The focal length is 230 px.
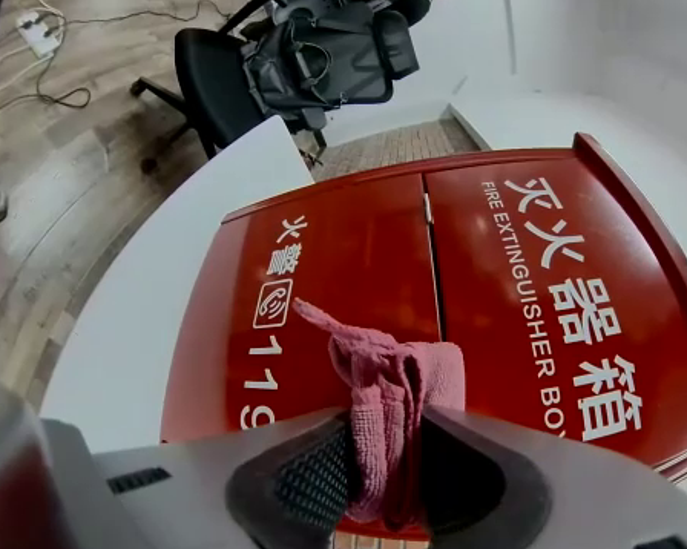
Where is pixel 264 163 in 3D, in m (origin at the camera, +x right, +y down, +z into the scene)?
(-0.177, -0.241, 0.488)

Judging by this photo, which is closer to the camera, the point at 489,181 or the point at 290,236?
the point at 489,181

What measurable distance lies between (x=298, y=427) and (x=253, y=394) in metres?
0.112

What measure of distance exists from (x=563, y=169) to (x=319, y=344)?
28.7cm

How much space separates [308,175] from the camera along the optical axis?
658 mm

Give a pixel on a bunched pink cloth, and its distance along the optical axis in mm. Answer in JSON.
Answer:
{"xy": [391, 387], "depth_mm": 93}

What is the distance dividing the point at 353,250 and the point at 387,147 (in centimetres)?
193.2

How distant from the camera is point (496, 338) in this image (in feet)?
0.388

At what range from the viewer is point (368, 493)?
0.249 ft

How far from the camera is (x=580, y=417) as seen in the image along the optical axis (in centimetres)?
7.1

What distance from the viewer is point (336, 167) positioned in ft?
6.095

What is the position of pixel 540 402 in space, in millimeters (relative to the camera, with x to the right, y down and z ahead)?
(106, 71, 87)

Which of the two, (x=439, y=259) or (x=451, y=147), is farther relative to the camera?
(x=451, y=147)

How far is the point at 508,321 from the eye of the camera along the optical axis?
4.71 inches

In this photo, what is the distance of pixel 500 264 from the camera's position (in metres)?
0.142

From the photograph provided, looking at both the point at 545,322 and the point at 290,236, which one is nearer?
the point at 545,322

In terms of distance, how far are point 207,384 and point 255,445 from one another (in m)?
0.175

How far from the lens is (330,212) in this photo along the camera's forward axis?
0.822 feet
